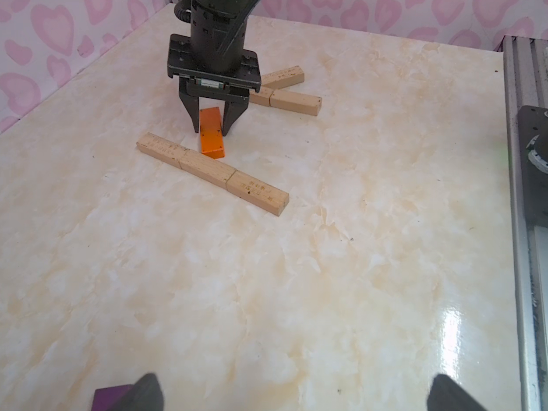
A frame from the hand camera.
In the direction the gripper is pointing, how far off is the purple block located at (100, 399)?
I'd say 3.5 in.
What left-right shift would put the TCP in line with the orange block located at (208, 116)?
My estimate is 4.9 in left.
The purple block located at (100, 399) — left of the gripper or not?
yes
I need the approach-axis distance from the fingertips to the orange block located at (208, 116).
I'd say 15.1 in.
